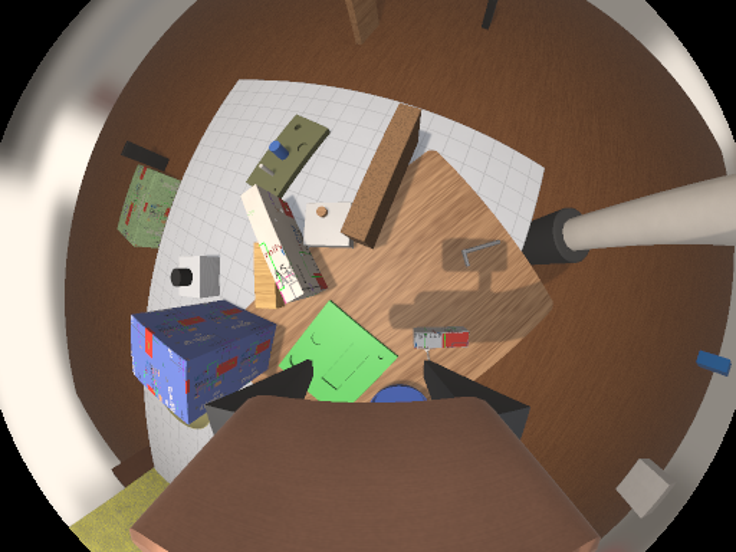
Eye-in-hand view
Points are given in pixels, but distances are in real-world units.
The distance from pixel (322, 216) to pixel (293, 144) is 15.1 cm.
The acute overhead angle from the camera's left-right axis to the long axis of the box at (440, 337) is 1 deg.
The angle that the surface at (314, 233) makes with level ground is 0 deg.
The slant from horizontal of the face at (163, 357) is 0 deg.
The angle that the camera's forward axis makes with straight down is 8 deg.
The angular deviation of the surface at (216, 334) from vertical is 0 deg.
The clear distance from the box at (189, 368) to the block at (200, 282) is 1.3 cm.
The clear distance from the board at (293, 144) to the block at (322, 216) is 6.0 cm.
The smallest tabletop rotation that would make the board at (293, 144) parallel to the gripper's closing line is 55 deg.
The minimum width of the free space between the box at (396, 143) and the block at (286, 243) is 6.7 cm.
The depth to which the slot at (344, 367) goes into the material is 0.5 cm.
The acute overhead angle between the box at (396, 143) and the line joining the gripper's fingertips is 67 deg.
